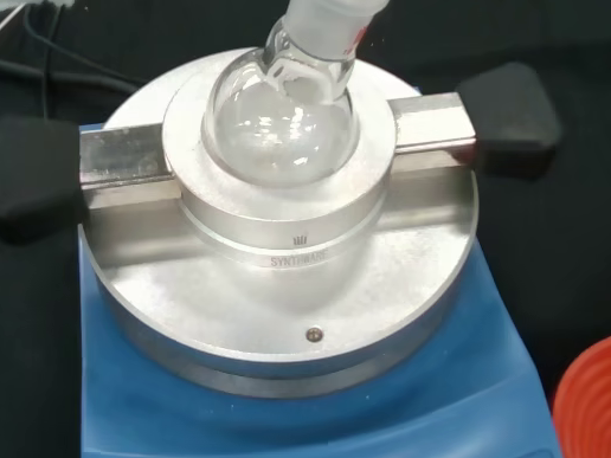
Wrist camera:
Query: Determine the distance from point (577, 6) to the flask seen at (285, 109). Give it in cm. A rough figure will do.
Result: 33cm
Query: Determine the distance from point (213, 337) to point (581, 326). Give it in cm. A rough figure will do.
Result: 19cm
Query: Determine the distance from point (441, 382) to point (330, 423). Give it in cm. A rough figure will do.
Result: 4cm
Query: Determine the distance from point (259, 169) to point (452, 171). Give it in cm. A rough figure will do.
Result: 8cm
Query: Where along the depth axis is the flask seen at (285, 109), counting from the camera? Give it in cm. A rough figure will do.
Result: 22cm
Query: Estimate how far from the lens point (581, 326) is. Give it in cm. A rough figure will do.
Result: 34cm
